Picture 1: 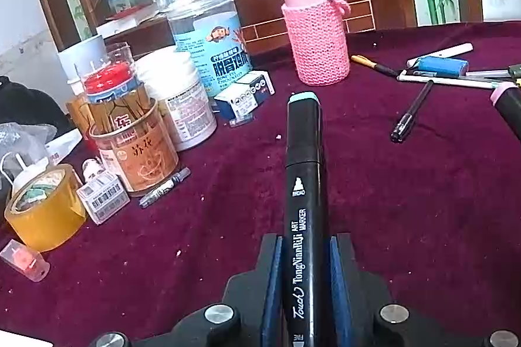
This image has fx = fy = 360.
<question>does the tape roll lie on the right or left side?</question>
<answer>Left</answer>
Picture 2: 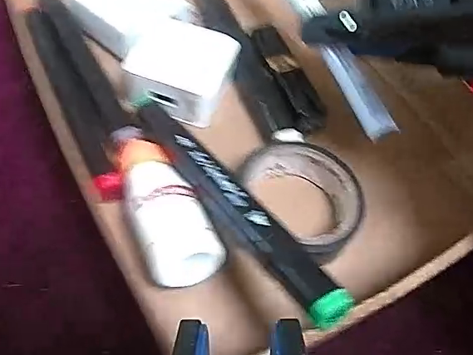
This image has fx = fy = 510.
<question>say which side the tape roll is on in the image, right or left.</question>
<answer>Right</answer>
